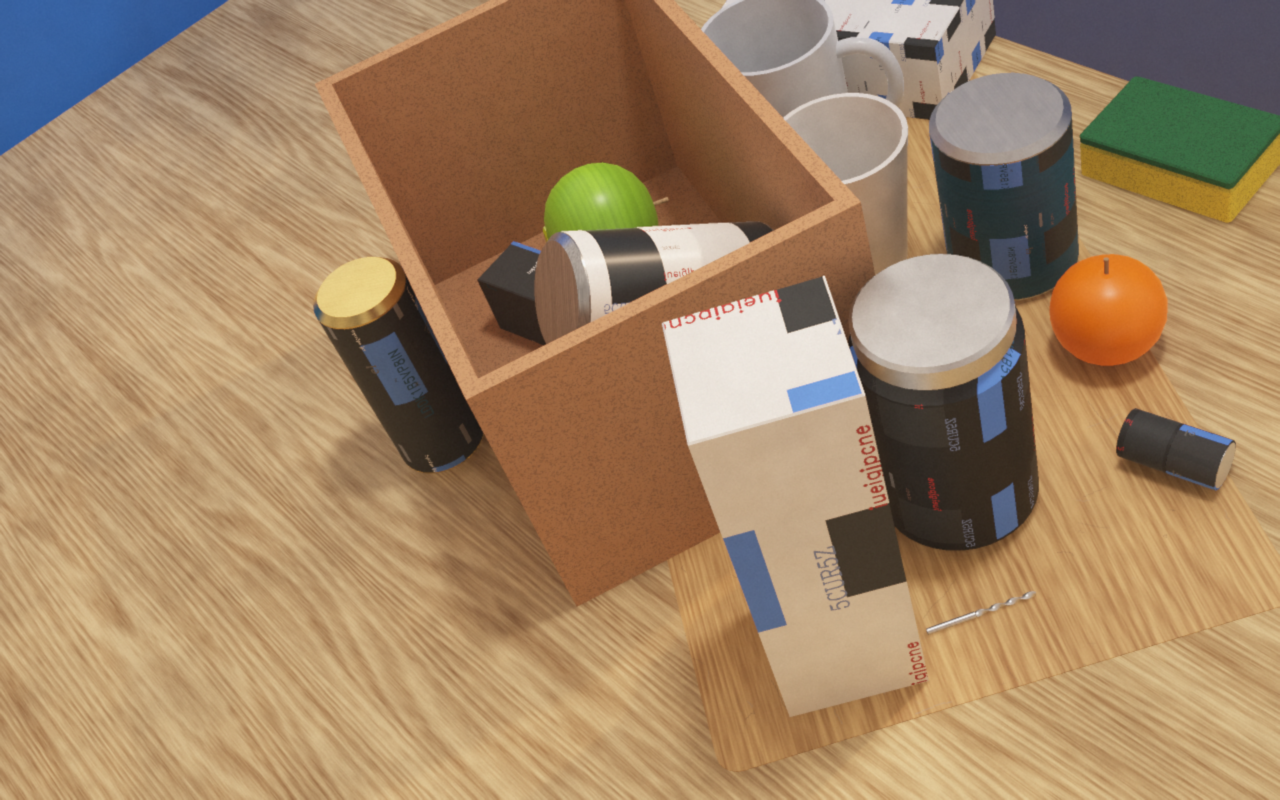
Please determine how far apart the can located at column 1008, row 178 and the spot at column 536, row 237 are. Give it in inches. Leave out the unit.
13.3
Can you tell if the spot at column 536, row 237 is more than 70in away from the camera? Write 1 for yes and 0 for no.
0
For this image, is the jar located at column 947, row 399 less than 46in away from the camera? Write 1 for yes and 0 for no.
1
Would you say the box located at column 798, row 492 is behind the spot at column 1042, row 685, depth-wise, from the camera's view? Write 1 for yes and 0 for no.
0
